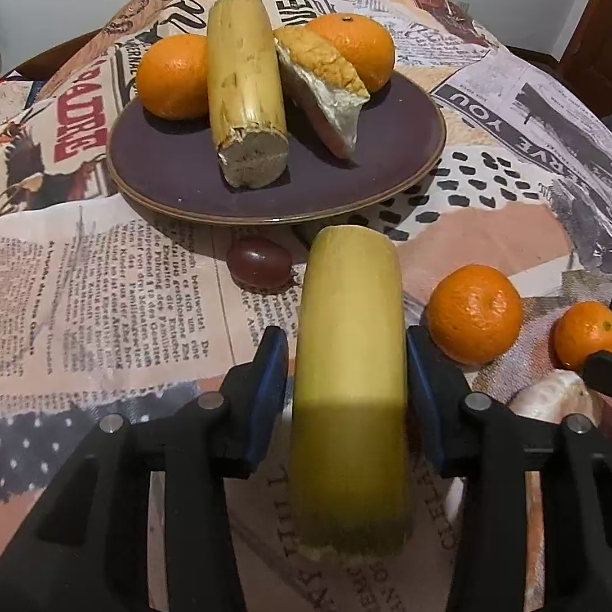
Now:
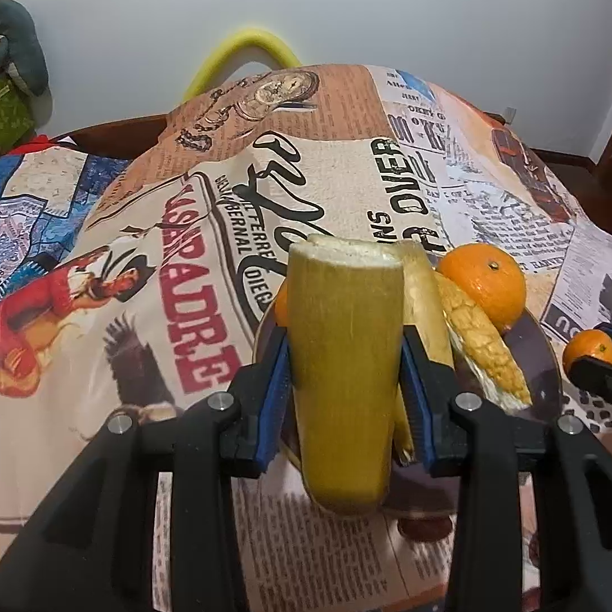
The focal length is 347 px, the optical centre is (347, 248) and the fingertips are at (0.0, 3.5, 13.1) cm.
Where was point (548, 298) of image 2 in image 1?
[443, 80]
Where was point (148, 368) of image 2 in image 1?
[34, 157]
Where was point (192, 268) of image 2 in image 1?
[86, 86]
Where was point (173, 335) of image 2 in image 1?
[60, 132]
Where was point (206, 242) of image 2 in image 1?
[103, 69]
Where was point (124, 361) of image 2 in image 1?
[18, 158]
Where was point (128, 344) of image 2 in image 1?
[23, 146]
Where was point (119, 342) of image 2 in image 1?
[17, 146]
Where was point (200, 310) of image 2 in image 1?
[87, 113]
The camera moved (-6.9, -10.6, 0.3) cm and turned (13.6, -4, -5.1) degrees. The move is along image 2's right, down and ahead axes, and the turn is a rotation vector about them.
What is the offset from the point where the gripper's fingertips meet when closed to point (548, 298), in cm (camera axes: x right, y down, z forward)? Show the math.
Match in image 1: (443, 80)
Lens distortion: too large to triangulate
Depth by eye ≈ 25.6 cm
Right of the camera ≈ 17.1 cm
Down from the camera ≈ 4.2 cm
Offset = (right, down, depth) - fingertips = (17.1, 4.2, 25.6) - (0.0, 3.5, 13.1) = (17.1, 0.7, 12.5) cm
Between the fingers? no
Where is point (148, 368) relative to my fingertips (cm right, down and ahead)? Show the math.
Match in image 1: (34, 157)
Lens distortion: too large to triangulate
Depth by eye ≈ 16.6 cm
Right of the camera ≈ -11.3 cm
Down from the camera ≈ 6.8 cm
Offset = (right, down, depth) - fingertips = (-11.3, 6.8, 16.6) - (0.0, 3.5, 13.1) = (-11.3, 3.3, 3.5) cm
Between the fingers? no
